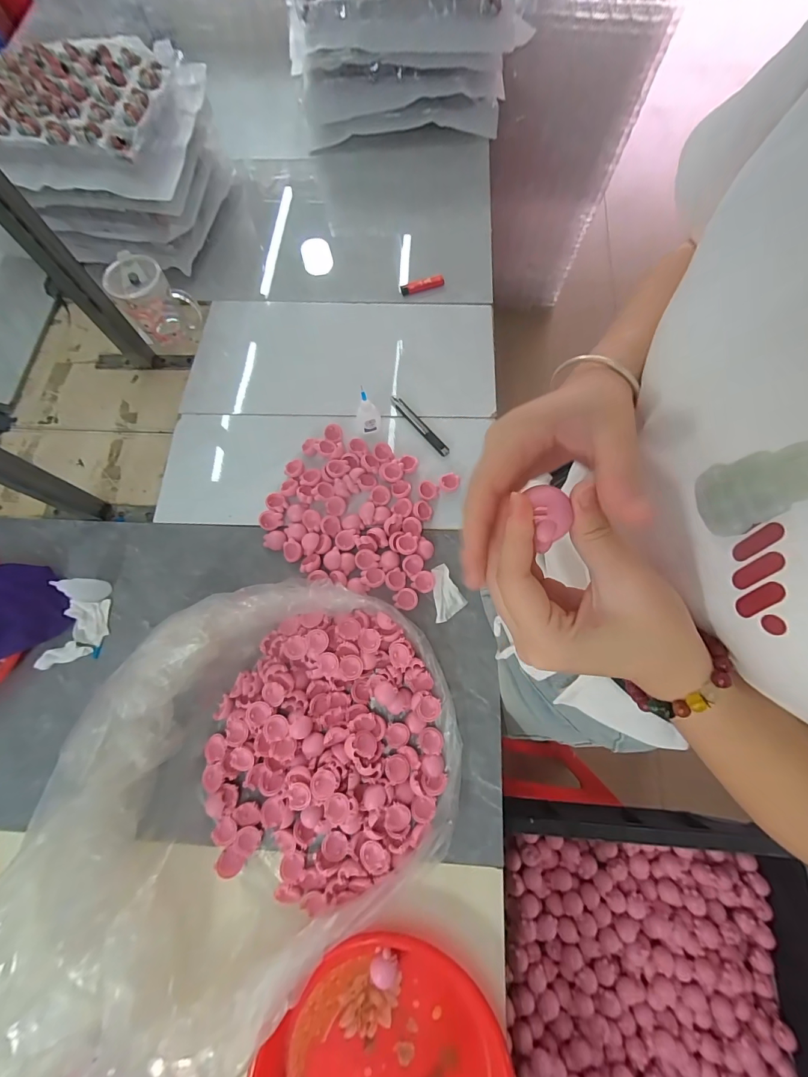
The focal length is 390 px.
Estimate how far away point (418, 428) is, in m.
0.608
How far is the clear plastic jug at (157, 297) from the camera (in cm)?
64.5
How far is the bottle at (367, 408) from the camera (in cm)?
57.7
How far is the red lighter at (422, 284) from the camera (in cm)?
70.2
